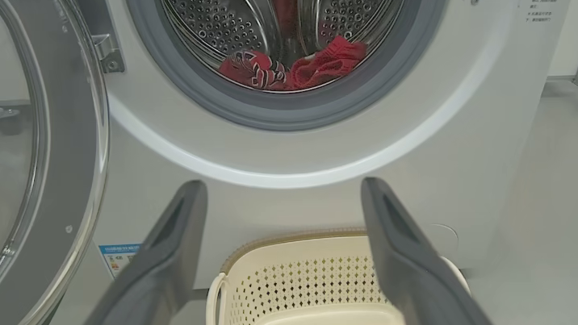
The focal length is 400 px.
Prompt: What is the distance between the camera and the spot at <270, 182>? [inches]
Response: 20.0in

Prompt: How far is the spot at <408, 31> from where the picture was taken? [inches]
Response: 16.0in

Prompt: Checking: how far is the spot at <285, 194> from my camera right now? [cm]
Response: 51.2cm

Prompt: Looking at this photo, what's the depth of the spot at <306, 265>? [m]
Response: 0.545m

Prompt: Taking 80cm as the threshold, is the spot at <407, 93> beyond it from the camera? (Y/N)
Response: N

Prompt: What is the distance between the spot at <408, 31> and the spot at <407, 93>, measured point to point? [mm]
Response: 72mm

